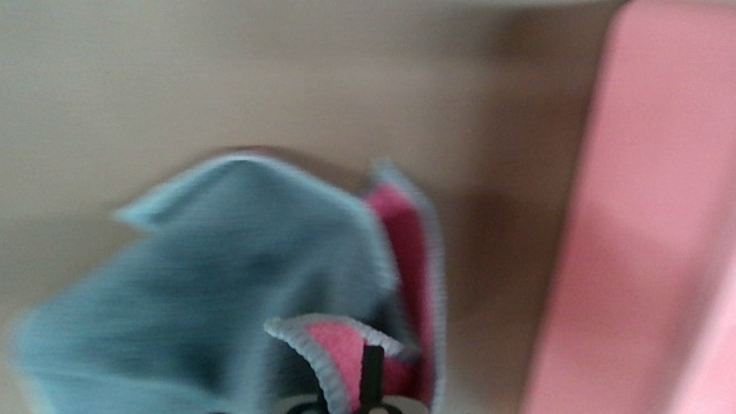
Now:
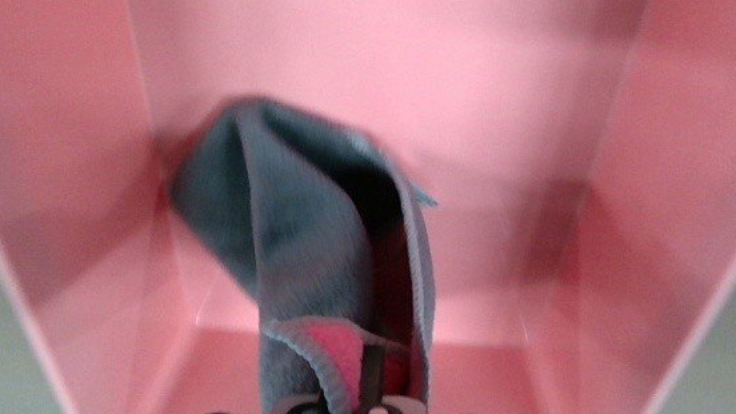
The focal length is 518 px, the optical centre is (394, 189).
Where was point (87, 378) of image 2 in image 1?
out of view
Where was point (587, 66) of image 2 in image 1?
out of view
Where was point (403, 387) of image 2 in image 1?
on the gripper
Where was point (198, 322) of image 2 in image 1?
out of view
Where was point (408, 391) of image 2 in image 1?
on the gripper
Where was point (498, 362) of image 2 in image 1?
out of view
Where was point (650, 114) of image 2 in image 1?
out of view
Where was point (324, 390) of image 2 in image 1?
on the gripper
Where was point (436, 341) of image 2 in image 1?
out of view
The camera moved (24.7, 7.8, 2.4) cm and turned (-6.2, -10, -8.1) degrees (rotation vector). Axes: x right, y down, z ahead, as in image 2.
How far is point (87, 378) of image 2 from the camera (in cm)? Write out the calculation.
Same point in image 1: out of view, so can't triangulate
Depth by eye ≈ 22.0 cm
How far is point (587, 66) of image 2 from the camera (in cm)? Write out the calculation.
Same point in image 1: out of view, so can't triangulate
Depth by eye ≈ 23.0 cm
